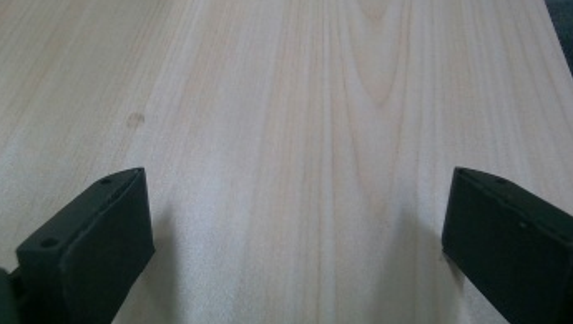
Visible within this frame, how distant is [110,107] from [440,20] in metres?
0.132

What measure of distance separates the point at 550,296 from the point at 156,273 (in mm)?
87

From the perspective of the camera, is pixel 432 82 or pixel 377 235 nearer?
pixel 377 235

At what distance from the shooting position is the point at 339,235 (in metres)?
0.104

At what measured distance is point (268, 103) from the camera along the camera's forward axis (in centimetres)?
12.5

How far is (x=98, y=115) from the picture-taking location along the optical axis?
11.8 cm

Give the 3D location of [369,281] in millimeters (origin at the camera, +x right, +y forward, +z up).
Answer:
(22, 98, -32)

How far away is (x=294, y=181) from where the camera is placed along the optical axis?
11.1cm

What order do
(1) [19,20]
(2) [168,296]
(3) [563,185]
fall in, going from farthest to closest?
(1) [19,20], (3) [563,185], (2) [168,296]

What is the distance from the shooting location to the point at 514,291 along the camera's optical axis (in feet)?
0.243

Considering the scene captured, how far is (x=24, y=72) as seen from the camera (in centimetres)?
12.5

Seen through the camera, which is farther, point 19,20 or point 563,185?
point 19,20

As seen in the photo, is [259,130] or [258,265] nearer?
[258,265]

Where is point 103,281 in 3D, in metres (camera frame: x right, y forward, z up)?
(-0.034, 0.064, -0.022)

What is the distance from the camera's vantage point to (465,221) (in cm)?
8.6

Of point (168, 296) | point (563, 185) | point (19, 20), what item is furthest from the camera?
point (19, 20)

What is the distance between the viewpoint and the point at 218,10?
14.6cm

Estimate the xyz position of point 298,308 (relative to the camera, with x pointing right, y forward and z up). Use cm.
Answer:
(0.3, 9.4, -3.8)

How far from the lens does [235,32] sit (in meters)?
0.140

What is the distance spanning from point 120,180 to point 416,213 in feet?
0.269

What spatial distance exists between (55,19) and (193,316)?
129mm

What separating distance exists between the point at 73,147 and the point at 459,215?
4.46 inches

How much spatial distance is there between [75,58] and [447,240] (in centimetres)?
13.9
